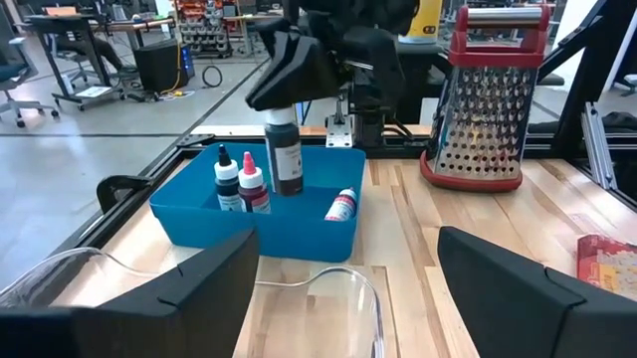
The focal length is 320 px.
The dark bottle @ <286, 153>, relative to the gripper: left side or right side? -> Left
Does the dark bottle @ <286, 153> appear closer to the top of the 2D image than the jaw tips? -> Yes
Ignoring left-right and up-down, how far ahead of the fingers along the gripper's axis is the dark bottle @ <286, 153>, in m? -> 0.212 meters
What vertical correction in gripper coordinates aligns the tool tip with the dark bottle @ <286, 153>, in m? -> 0.027 meters down
